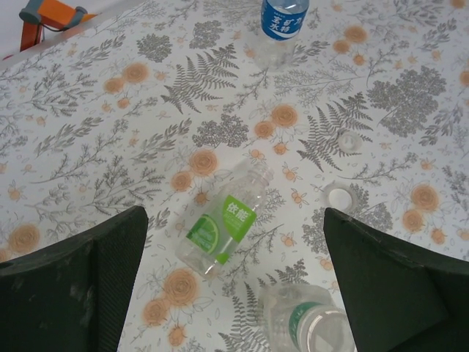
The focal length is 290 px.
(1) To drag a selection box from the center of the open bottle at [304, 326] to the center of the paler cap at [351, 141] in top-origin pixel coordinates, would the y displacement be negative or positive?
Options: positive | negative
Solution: negative
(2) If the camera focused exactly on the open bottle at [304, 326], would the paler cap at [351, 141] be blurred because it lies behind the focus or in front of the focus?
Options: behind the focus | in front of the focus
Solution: behind the focus
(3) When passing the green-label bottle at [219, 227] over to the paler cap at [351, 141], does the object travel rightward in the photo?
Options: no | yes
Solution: yes
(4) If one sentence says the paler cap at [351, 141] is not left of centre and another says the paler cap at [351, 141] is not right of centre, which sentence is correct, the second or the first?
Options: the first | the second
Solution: the first
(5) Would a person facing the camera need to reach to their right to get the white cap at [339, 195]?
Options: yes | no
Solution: no
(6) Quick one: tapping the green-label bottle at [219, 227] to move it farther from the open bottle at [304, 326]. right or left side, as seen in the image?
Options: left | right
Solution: right
